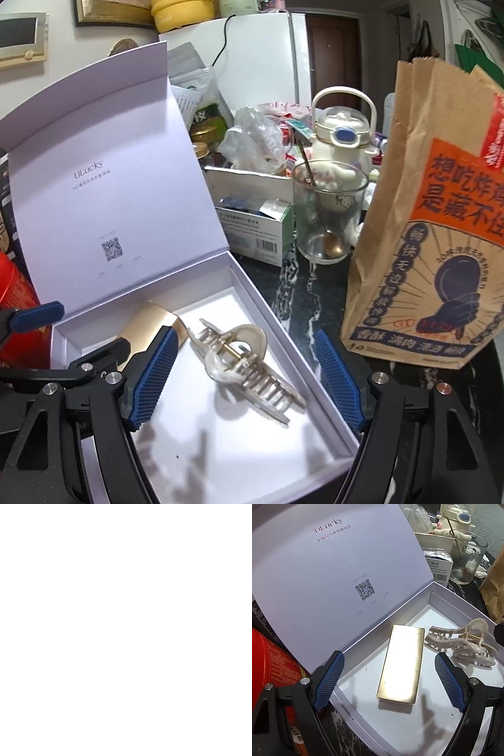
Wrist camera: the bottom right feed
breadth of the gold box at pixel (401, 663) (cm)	4
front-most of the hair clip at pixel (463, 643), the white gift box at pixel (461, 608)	hair clip
